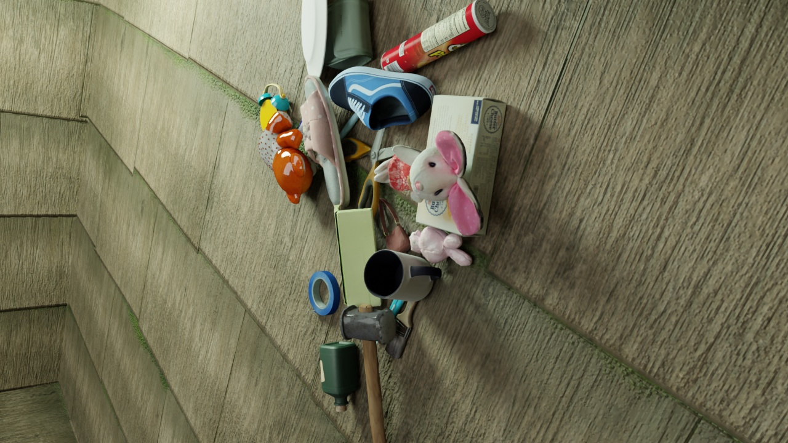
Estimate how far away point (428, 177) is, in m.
0.796
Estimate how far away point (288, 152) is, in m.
1.163
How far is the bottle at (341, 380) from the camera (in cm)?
111.5
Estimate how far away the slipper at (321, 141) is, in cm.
111.8
